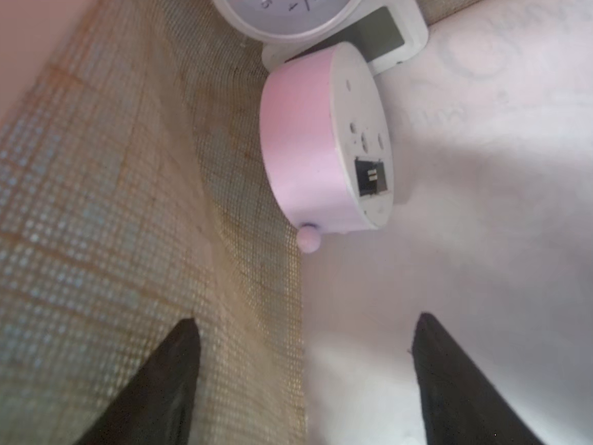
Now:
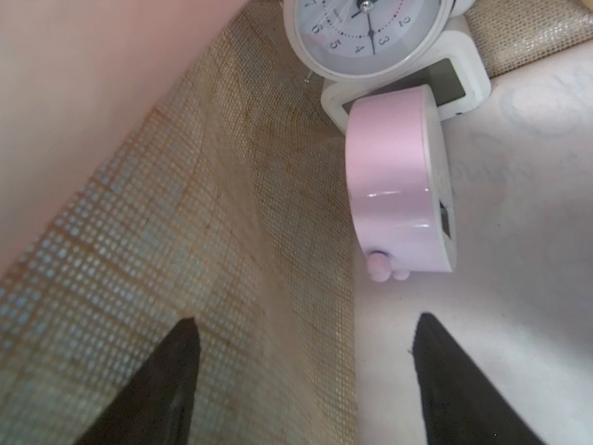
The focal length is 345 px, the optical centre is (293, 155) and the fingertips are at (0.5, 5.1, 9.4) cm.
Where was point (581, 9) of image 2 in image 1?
out of view
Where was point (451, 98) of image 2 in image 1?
[390, 48]
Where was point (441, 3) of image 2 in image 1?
out of view
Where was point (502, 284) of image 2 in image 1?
[436, 223]
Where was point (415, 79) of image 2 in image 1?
[351, 31]
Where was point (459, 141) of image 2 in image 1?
[401, 89]
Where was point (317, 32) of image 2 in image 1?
out of view
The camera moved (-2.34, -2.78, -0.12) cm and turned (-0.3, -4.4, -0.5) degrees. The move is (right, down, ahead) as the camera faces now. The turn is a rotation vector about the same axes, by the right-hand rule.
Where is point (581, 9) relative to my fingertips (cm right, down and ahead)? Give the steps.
In image 1: out of view, so can't triangulate
Estimated depth ≈ 17.4 cm
Right of the camera ≈ 14.6 cm
Down from the camera ≈ -6.9 cm
From the fingertips = (right, down, depth) - fingertips = (14.6, -6.9, 17.4) - (0.5, 5.1, 9.4) = (14.1, -12.0, 8.0) cm
If I closed now, would that point be between the fingertips? no
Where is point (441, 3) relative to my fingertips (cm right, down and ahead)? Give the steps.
In image 1: out of view, so can't triangulate
Estimated depth ≈ 15.5 cm
Right of the camera ≈ 6.6 cm
Down from the camera ≈ -6.3 cm
From the fingertips = (right, down, depth) - fingertips = (6.6, -6.3, 15.5) - (0.5, 5.1, 9.4) = (6.1, -11.4, 6.1) cm
If I closed now, would that point be between the fingertips? no
